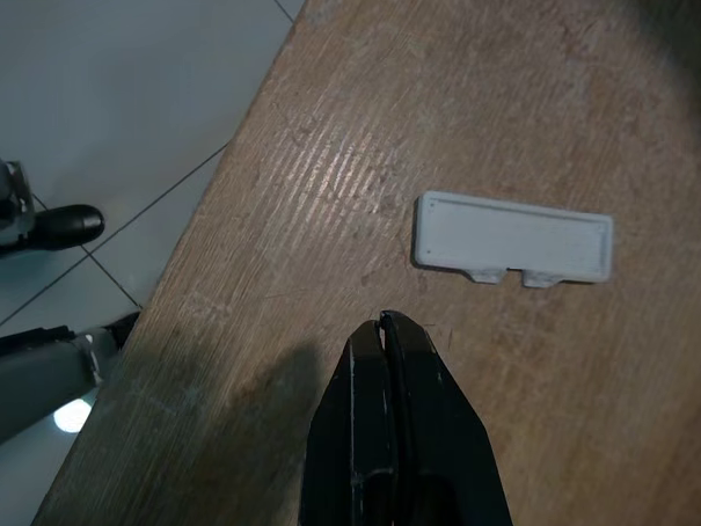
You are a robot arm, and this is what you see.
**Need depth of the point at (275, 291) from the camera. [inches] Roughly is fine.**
6 in or so.

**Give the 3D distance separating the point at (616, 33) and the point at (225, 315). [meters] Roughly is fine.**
~0.18 m

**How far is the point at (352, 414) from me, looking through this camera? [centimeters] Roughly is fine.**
Somewhere near 7 cm.

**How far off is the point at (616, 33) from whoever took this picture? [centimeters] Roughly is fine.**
Its depth is about 18 cm.

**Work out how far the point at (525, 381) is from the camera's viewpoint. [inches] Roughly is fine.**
It's roughly 7 in from the lens.

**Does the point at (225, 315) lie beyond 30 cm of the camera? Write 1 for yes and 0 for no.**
0

